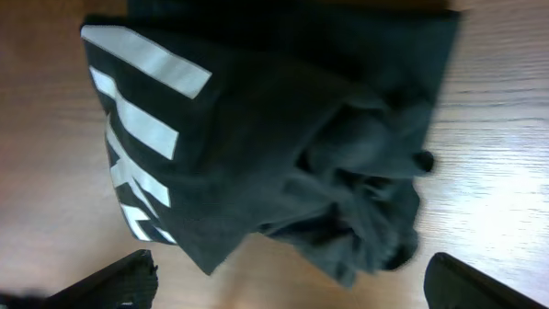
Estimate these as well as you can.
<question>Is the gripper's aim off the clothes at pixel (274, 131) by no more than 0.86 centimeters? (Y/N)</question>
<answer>N</answer>
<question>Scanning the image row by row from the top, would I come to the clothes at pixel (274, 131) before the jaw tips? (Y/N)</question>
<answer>Y</answer>
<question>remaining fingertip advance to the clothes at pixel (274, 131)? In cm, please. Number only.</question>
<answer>7</answer>
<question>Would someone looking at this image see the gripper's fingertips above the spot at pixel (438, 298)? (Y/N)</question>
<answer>Y</answer>
